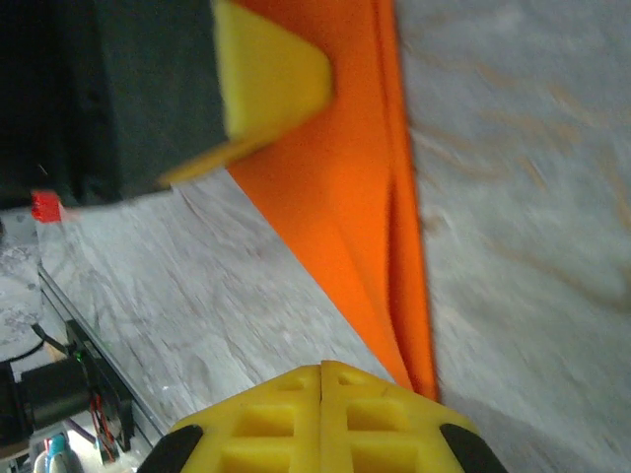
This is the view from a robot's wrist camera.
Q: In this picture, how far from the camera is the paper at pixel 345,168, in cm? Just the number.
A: 12.4
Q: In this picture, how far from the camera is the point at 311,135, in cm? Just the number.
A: 13.3
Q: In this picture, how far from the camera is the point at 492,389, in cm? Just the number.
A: 10.2
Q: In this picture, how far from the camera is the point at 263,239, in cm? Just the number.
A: 16.5
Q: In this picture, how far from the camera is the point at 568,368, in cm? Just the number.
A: 8.8
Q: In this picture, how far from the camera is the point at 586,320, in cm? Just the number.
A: 8.4
